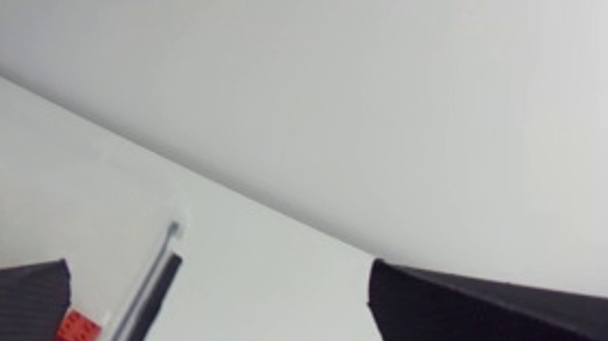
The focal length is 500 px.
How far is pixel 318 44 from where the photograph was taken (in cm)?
54.6

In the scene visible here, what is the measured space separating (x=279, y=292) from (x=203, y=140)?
0.739 feet

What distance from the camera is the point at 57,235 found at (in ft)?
1.133

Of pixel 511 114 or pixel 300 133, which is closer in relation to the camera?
pixel 511 114

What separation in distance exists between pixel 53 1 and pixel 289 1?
31.9 centimetres

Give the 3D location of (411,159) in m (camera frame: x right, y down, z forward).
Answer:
(0.132, -0.012, 0.595)

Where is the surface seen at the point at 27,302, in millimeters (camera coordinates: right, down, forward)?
(-48, 24, 75)

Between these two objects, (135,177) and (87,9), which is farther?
(87,9)

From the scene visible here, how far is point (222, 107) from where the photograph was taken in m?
0.604

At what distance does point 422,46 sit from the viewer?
0.526 m

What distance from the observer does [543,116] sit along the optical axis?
1.763 ft

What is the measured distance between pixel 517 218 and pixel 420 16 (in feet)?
0.961

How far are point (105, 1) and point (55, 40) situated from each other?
0.103 meters

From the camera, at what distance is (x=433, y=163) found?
1.945 ft

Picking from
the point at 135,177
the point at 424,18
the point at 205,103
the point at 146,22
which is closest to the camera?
the point at 135,177

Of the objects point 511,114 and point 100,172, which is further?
point 511,114

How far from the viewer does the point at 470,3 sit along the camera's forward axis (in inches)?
19.39

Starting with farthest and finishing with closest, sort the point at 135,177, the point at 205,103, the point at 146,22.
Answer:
the point at 205,103 → the point at 146,22 → the point at 135,177

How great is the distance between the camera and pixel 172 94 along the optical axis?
23.90 inches

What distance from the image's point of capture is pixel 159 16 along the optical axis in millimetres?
558

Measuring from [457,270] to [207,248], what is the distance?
35.1 centimetres

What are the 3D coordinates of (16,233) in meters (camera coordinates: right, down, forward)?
(-0.231, 0.054, 0.350)

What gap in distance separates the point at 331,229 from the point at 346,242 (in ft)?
0.093
